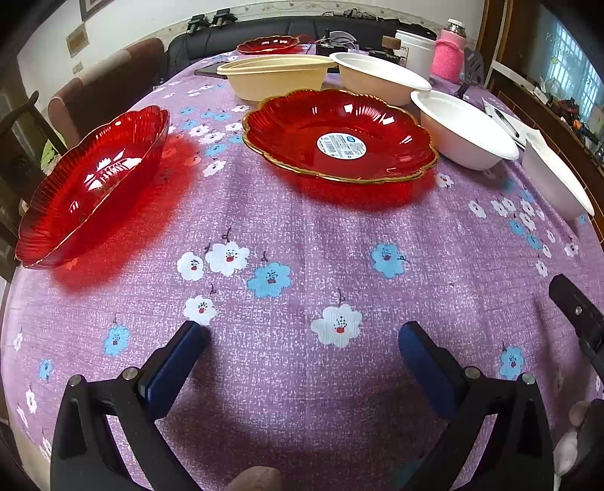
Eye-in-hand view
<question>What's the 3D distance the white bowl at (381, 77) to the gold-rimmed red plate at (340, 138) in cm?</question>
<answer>About 8.9 cm</answer>
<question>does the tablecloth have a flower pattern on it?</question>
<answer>Yes, it has a flower pattern.</answer>
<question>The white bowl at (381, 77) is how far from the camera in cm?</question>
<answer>About 17.6 cm</answer>
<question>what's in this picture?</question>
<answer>A table with a purple floral cloth holds red gold-rimmed dishes, white and cream bowls and a pink bottle, with dark gripper parts in the foreground.</answer>
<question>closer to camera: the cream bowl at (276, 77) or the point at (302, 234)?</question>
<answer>The point at (302, 234)</answer>
